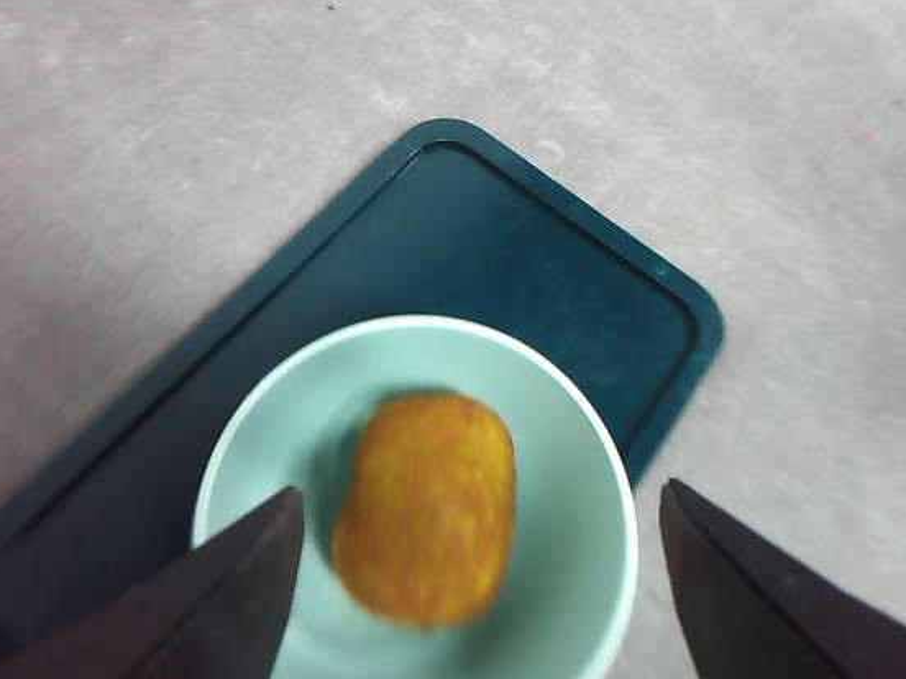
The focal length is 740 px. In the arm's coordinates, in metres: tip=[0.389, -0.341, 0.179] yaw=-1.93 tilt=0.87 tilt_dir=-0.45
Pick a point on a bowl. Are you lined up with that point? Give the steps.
Bowl: at (535, 656)
Where the gripper would land, going straight down: (449, 607)
Error right in the image ≈ 0.027 m
Error up in the image ≈ -0.011 m
Image right, in the arm's axes = (cos(yaw), sin(yaw)) = (cos(-1.93), sin(-1.93)) = (-0.352, -0.936)
Image up, in the arm's axes = (-sin(yaw), cos(yaw)) = (0.936, -0.352)
Move = error right · image right + error up · image up = 0.027 · (-0.352, -0.936) + (-0.011) · (0.936, -0.352) = (-0.020, -0.021) m
New position = tip + move = (0.389, -0.341) + (-0.020, -0.021) = (0.369, -0.362) m
Distance to move = √((-0.020)² + (-0.021)²) = 0.029 m
Lined up (within 0.02 m)? 0.029 ≥ 0.02, so no
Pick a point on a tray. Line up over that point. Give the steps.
Tray: at (452, 227)
Where the gripper would land, going straight down: (449, 607)
Error right in the image ≈ 0.000 m
Error up in the image ≈ 0.157 m
Image right, in the arm's axes = (cos(yaw), sin(yaw)) = (cos(-1.93), sin(-1.93)) = (-0.352, -0.936)
Image up, in the arm's axes = (-sin(yaw), cos(yaw)) = (0.936, -0.352)
Move = error right · image right + error up · image up = 0.000 · (-0.352, -0.936) + 0.157 · (0.936, -0.352) = (0.147, -0.055) m
New position = tip + move = (0.389, -0.341) + (0.147, -0.055) = (0.536, -0.396) m
Distance to move = √(0.147² + (-0.055)²) = 0.157 m
Already lined up (within 0.02 m)? 0.157 ≥ 0.02, so no
